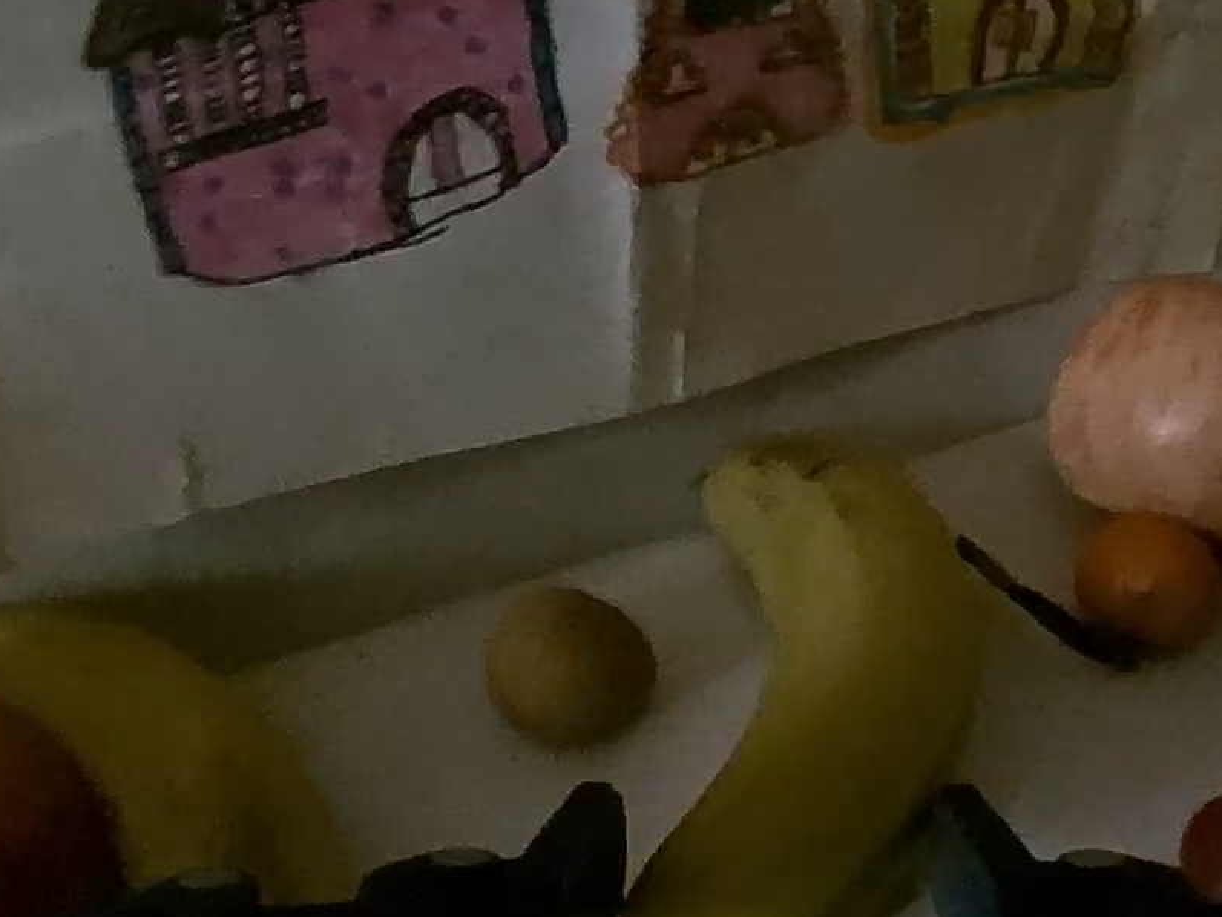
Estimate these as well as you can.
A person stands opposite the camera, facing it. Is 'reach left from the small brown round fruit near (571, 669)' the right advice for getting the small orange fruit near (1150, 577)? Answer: yes
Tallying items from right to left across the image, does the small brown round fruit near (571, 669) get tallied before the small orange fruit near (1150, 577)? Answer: no
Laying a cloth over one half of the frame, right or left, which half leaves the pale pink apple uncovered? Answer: left
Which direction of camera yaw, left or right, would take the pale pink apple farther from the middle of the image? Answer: left
